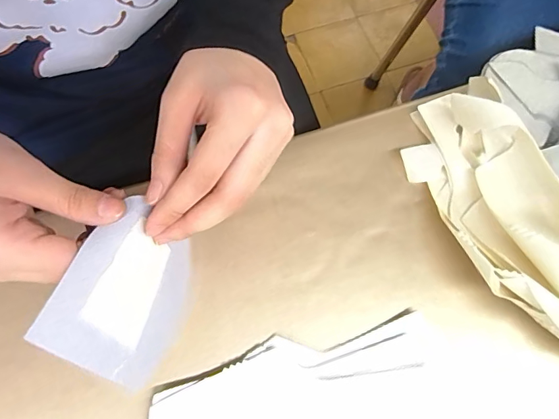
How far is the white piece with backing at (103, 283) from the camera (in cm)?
22.4
